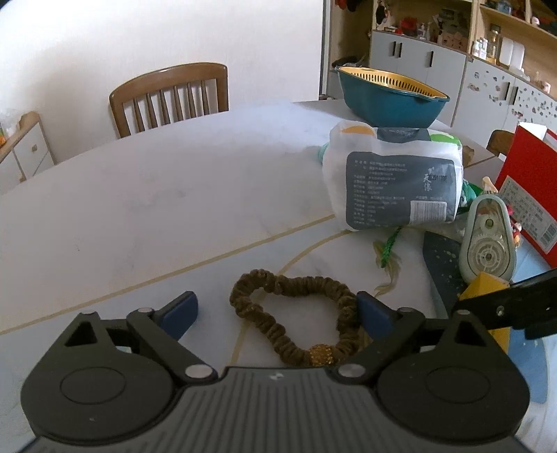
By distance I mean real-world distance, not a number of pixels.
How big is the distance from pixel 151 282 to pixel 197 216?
7.3cm

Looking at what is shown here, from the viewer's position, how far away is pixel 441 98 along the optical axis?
29.9 cm

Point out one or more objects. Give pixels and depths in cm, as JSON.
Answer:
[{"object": "tissue pack", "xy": [393, 178], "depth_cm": 17.2}, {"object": "brown hair scrunchie", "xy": [296, 314], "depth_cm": 15.7}, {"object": "wooden chair", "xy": [171, 98], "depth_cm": 86.6}]

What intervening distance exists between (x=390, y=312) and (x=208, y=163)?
0.247 metres

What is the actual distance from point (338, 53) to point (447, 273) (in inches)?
124.05

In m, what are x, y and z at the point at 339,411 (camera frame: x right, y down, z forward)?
(0.013, 0.037, 0.044)

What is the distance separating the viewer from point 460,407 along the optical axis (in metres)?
0.037

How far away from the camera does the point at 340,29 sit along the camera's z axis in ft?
7.298

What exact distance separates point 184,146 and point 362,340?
302 millimetres

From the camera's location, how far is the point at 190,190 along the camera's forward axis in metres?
0.247

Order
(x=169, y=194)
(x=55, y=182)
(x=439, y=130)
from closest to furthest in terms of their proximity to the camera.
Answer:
(x=169, y=194)
(x=55, y=182)
(x=439, y=130)

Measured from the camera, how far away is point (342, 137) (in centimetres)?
17.4

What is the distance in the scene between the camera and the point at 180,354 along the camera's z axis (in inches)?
2.57

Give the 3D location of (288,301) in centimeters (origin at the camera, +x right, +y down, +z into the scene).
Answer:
(0.8, 4.4, 16.3)

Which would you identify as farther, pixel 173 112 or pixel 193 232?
pixel 173 112

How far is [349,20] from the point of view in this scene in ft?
7.062

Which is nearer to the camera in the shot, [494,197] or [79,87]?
[494,197]

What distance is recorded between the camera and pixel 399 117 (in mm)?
336
